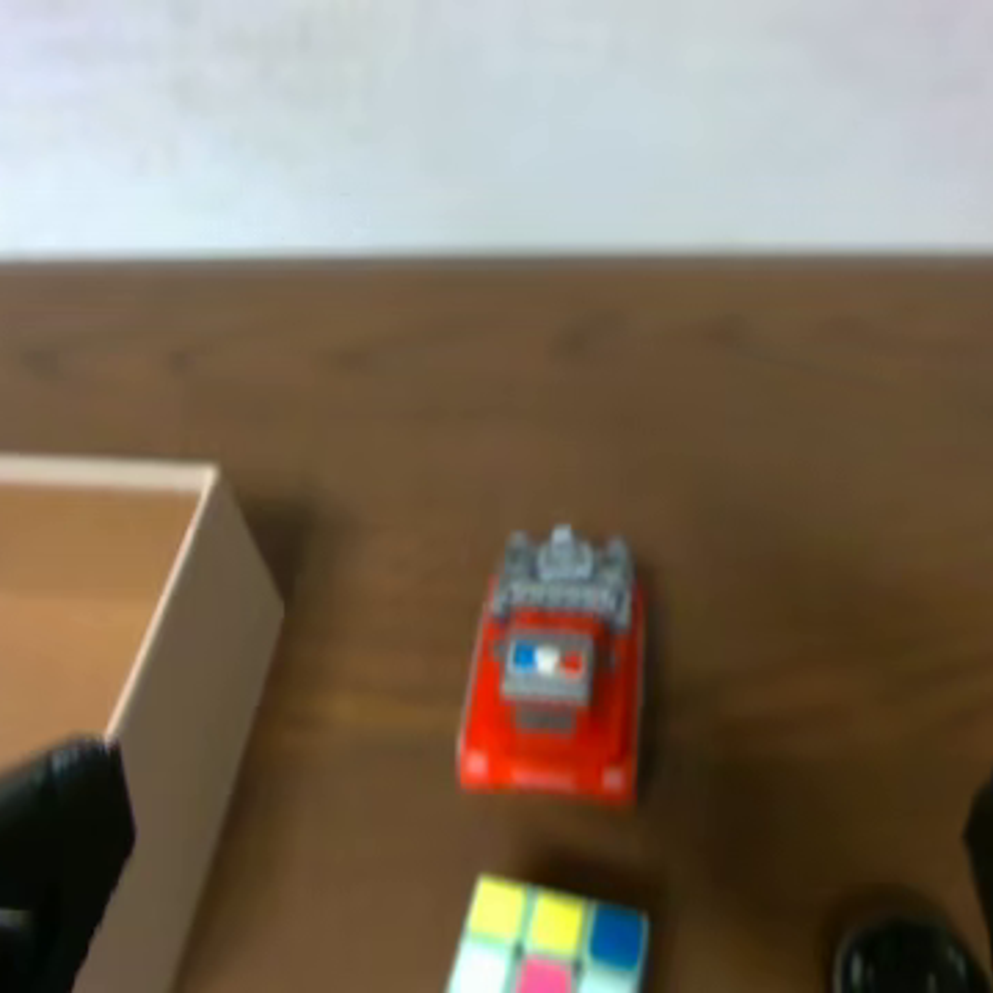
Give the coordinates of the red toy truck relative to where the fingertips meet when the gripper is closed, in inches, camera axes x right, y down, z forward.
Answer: 0.2, 1.5, 8.4
